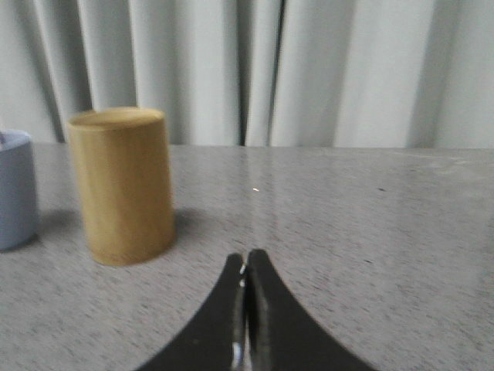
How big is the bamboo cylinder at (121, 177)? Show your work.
True size ≈ 14.5 cm
Edge pixels: (114, 108), (131, 263)
Apparent size = √((131 - 114)² + (263 - 108)²) = 156 px
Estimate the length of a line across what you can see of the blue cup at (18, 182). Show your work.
True size ≈ 11.1 cm
Edge pixels: (18, 131), (18, 244)
Apparent size = 244 - 131 = 113 px
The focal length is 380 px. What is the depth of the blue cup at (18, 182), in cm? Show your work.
Distance from the camera = focal length · true size / apparent size = 380 · 11.1 / 113 = 37.3 cm
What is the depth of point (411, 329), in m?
0.263
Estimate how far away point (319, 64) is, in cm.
64.1
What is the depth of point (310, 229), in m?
0.397
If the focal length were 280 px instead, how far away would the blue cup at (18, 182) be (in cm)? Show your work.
Distance from the camera = focal length · true size / apparent size = 280 · 11.1 / 113 = 27.5 cm
